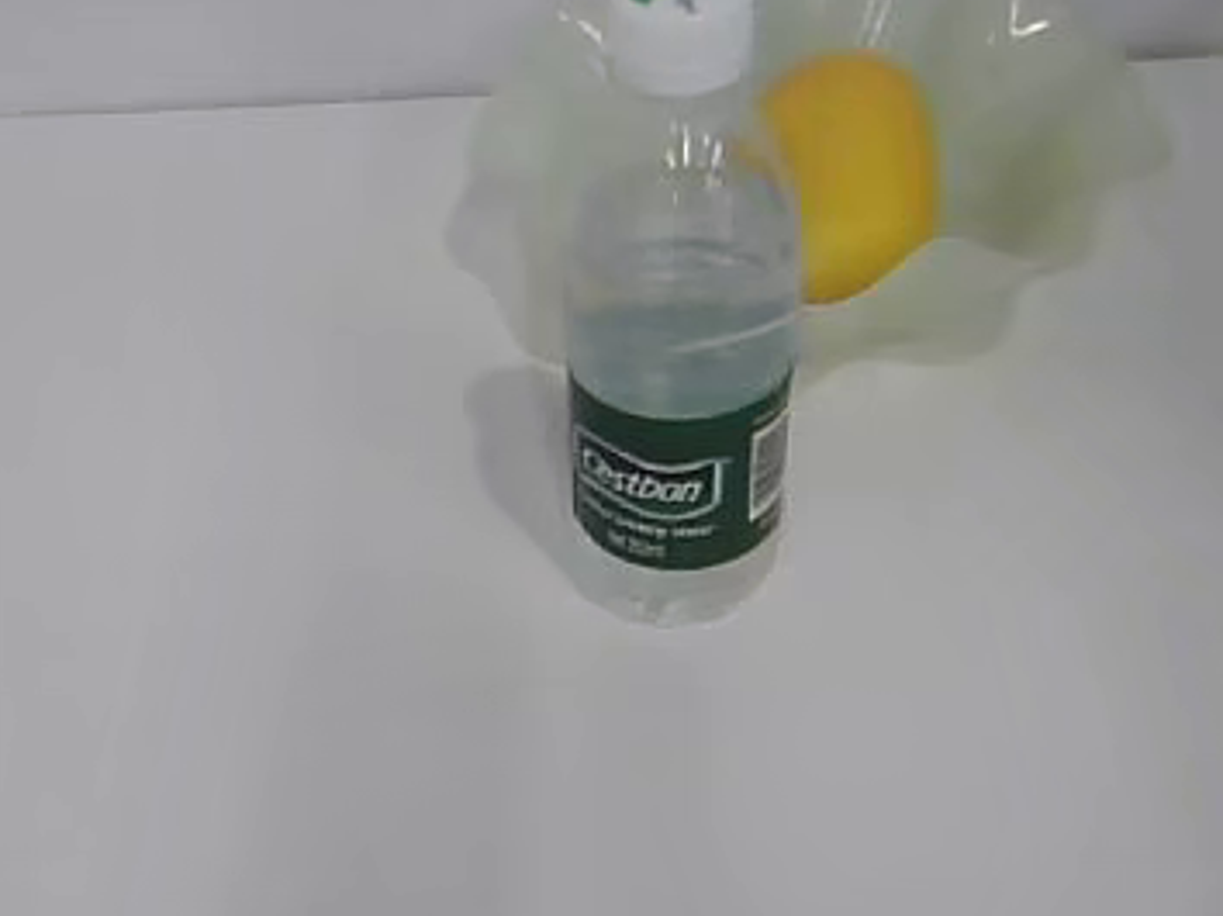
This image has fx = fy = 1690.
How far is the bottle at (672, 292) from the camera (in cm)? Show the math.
Physical size ~ 5.5 cm
Opposite edges: (568, 292), (799, 292)
Apparent size = 799 - 568 = 231 px
Distance = focal length * physical size / apparent size = 1690 * 5.5 / 231 = 40.2 cm
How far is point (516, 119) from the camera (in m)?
0.57
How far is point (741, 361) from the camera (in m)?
0.41
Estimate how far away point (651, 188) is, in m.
0.39
